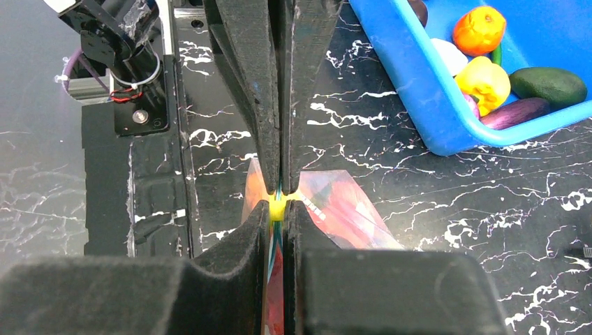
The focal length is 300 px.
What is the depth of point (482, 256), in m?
0.39
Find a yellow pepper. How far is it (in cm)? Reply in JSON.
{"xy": [482, 79], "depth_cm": 40.1}
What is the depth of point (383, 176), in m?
0.42
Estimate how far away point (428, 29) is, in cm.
50.4
